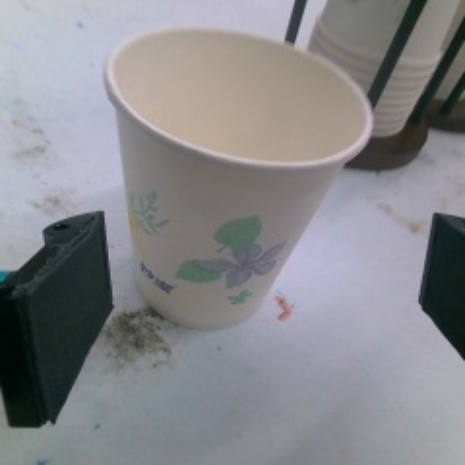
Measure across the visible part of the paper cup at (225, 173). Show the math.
Physical size ≈ 6.2 cm
Edges: (126, 189), (356, 154)
Apparent size = sqrt((356 - 126)^2 + (189 - 154)^2) = 233 px
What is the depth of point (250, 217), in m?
0.105
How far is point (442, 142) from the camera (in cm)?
28.2
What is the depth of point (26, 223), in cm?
17.0
